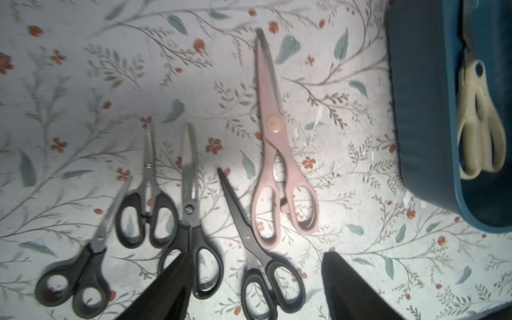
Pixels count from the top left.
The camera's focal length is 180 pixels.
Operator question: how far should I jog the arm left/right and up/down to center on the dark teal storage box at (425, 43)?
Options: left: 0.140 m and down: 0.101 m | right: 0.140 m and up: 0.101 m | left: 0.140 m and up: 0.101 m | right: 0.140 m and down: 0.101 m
right: 0.140 m and up: 0.101 m
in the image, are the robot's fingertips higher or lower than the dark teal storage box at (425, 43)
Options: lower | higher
lower
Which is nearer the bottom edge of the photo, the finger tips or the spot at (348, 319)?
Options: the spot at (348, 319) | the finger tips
the spot at (348, 319)
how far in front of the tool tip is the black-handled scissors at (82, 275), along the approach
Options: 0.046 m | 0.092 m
0.046 m
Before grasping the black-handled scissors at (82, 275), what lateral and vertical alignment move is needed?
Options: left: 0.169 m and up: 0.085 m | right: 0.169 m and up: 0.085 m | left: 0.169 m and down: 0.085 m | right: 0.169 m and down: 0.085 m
left: 0.169 m and down: 0.085 m
